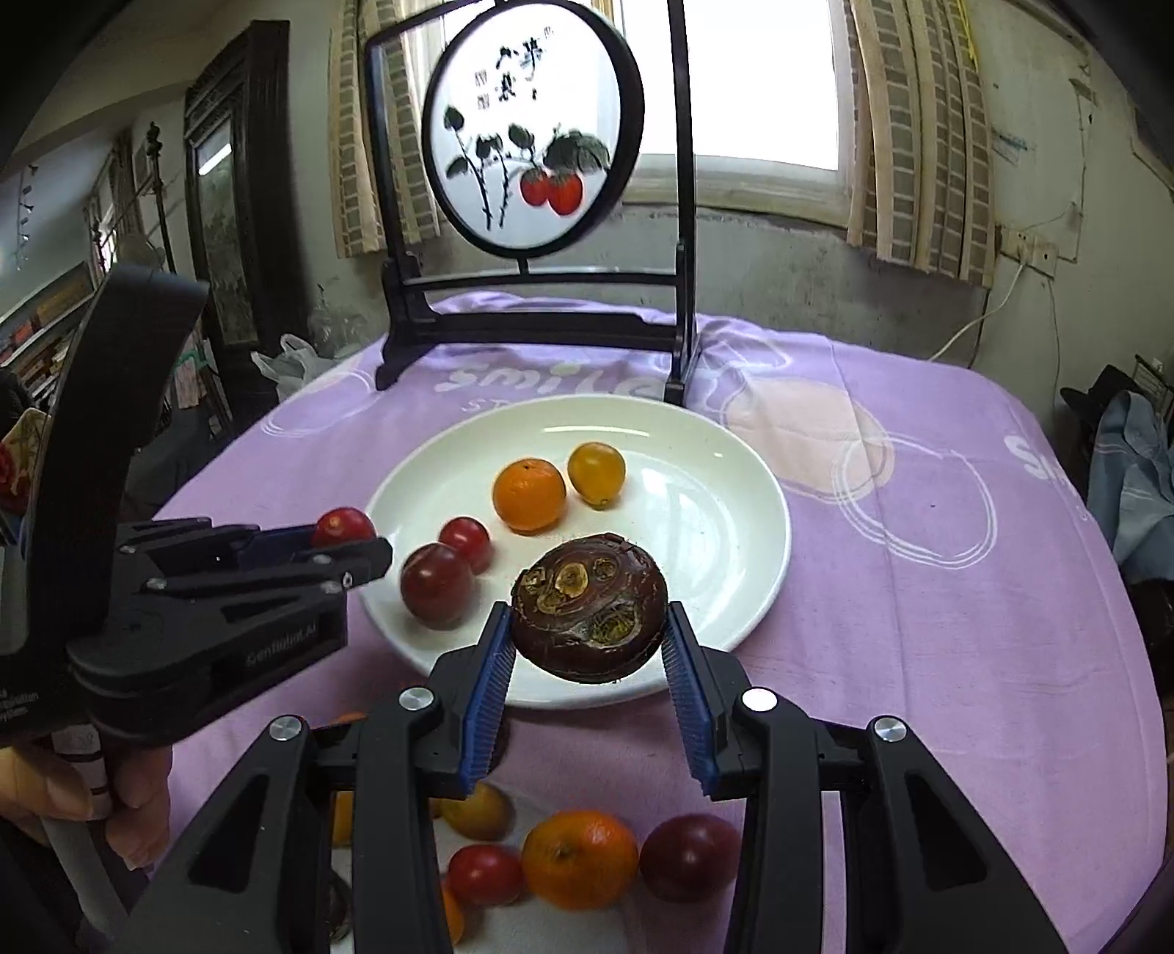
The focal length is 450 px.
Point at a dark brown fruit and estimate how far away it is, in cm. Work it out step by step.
Location: (593, 604)
Edges: (513, 608), (666, 608)
Size in pixels = 666 − 513 = 153 px
Real size ≈ 3.9 cm
Depth = focal length × real size ÷ size in pixels = 450 × 3.9 ÷ 153 = 11.5 cm
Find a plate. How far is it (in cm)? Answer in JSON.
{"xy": [698, 501], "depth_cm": 28.8}
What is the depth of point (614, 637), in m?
0.10
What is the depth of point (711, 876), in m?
0.11
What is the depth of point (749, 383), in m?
0.40
